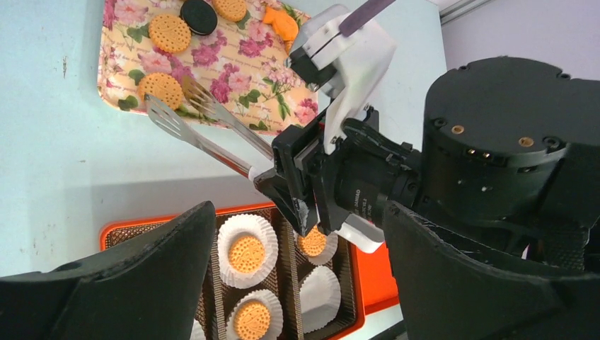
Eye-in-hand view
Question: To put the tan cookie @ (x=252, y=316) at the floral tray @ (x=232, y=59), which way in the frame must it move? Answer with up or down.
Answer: up

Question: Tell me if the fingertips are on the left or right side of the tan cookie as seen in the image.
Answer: right

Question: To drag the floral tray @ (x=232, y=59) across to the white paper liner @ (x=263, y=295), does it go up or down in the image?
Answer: down

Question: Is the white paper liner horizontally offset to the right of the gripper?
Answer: No

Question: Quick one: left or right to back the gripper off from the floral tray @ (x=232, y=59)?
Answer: right

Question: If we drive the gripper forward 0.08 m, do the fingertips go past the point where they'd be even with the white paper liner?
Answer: Yes

